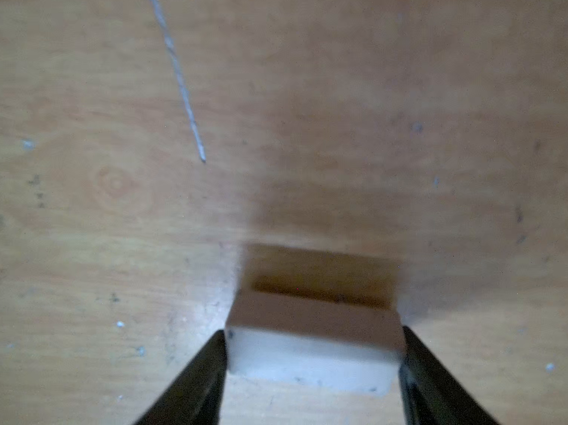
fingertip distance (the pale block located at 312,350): 1.6 centimeters
